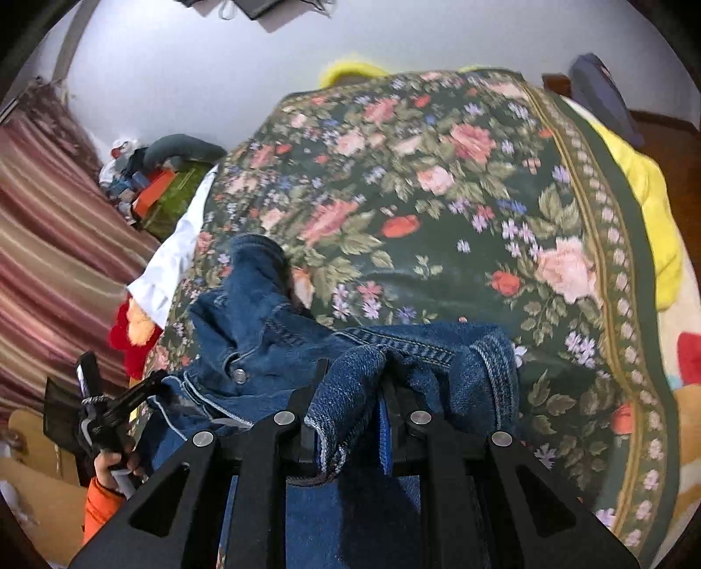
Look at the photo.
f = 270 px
Operator: How far does the denim jacket @ (263, 315) lie from the point of view of this shot? (in inches) Round it. Just the number.
Robot: 7
Operator: am i right that the point at (476, 191) is further from camera than the point at (133, 337)
Robot: No.
Operator: In this picture, how far from the camera is the point at (286, 163)? (in inches) Round it. Just the number.
Robot: 17
Operator: distance from the point at (163, 118) to the denim jacket @ (263, 315)? (in inches) Round it. Just the number.
Robot: 67
Operator: If I'm looking through this camera, how far away is the point at (443, 87)? (in inches) Round it. Just the number.
Robot: 11
Operator: What's the depth of the point at (539, 106) in this frame? (in inches) Round it. Just the number.
Robot: 8
Operator: Does the point at (163, 118) appear closer to the camera than the point at (424, 292) in this picture?
Robot: No.
